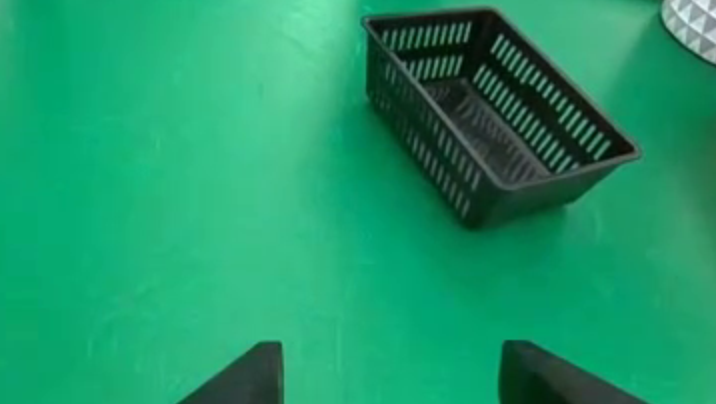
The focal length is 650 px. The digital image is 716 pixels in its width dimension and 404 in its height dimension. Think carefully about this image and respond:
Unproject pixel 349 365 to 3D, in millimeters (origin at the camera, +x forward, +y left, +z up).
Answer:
(295, 4, -76)

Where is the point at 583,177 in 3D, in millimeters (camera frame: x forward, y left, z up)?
(369, -124, 13)

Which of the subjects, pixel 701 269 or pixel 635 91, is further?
pixel 635 91

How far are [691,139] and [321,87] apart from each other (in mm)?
282

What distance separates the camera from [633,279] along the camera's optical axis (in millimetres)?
381

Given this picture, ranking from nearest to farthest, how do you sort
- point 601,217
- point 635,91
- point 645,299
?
point 645,299, point 601,217, point 635,91

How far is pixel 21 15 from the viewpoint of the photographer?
413mm

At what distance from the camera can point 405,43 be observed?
0.428m

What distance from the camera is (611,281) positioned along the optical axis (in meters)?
0.375

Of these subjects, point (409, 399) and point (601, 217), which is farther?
point (601, 217)

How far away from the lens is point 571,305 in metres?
0.355

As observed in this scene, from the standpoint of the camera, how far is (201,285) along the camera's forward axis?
1.001 ft

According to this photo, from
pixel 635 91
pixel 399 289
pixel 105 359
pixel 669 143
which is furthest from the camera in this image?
pixel 635 91

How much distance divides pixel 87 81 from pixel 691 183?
40.4 centimetres

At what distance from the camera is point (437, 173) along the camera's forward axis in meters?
0.379

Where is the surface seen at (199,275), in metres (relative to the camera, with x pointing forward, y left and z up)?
(0.309, 0.077, -0.036)

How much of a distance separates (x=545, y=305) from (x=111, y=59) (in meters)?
0.297

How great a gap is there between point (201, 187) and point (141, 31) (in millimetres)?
145

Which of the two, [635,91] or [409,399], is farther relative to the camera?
[635,91]

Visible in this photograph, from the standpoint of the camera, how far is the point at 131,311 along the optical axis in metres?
0.286

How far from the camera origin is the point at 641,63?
564 millimetres

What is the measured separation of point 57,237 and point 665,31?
0.554 m

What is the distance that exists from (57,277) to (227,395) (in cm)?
24.1
